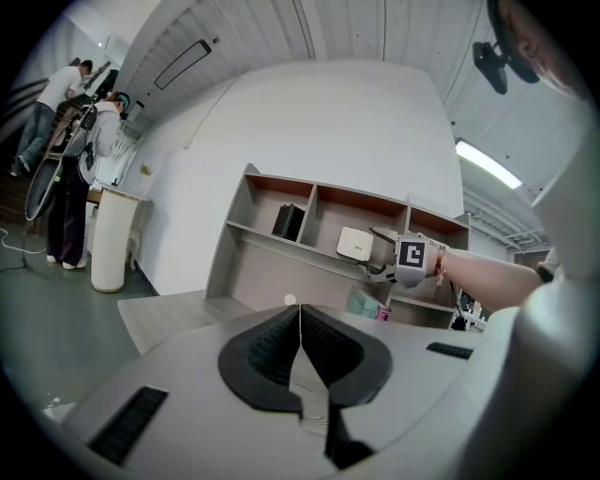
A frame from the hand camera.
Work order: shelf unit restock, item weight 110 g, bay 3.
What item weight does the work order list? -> The work order lists an item weight of 110 g.
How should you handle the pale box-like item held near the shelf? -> Grip it gently by its opposite sides and keep it level, moving slowly because a person's arm is close to it.
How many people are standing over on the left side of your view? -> Two people are standing there.
So how far is the pack at (354, 243) from the spot at pixel (384, 295)? Reply in plain English. -> I'd say 19.9 cm.
How far does the pack at (354, 243) lie from the point of view of this shot? Reply in plain English. -> 34.6 cm from the camera.
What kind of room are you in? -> It's an indoor room with white walls, a panelled ceiling and a greenish floor.
Estimate depth: the spot at pixel (397, 243). Reply in plain English. -> That's 23.9 cm.
